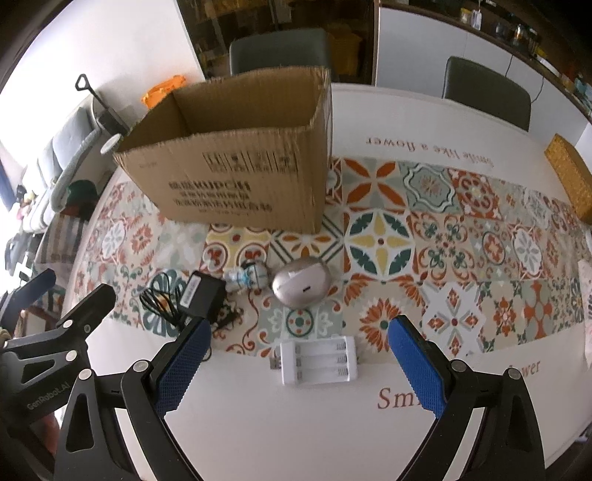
Tell me if the surface at (225, 330) is beyond 42cm from the camera. Answer yes or no.
No.
What's the z-distance of the surface at (408, 152) from the camera (centimeters)?
Close to 32.6cm.
The surface at (407, 326) nearer to the lens than the surface at (321, 379)? Answer yes or no.
Yes.
Is the surface at (331, 391) nearer to the camera than the surface at (288, 314), or the other way round?
The surface at (331, 391) is in front.
Find the distance between the surface at (281, 270) and the camera. I need it in centimeters.
Around 23.8cm.
